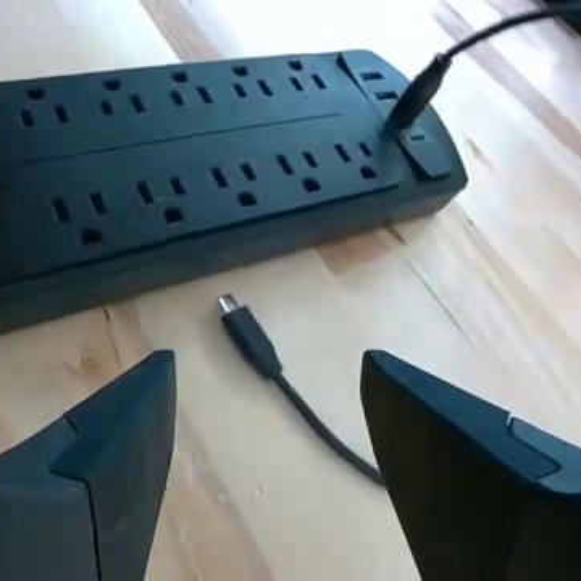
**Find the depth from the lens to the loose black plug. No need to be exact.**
20 cm

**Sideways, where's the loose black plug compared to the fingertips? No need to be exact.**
1 cm left

